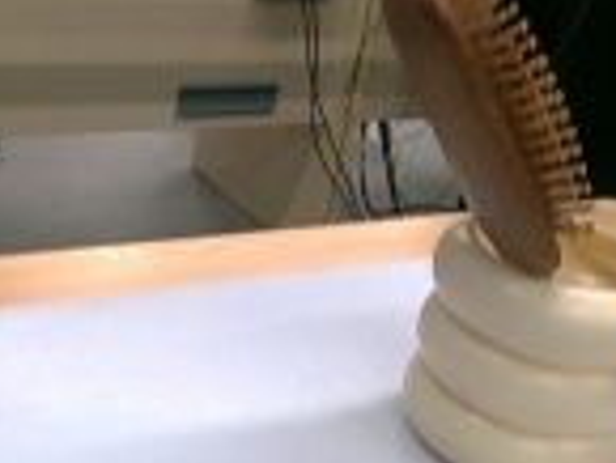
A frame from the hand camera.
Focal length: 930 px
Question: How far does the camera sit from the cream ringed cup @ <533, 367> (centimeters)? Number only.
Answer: 39.4

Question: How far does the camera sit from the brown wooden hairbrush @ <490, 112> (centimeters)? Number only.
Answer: 34.2

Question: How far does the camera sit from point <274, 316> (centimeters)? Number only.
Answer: 52.2

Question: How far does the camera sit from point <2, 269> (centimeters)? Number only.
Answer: 54.9

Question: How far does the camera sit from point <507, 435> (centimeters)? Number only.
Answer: 40.7

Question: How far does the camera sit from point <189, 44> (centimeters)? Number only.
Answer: 164.0

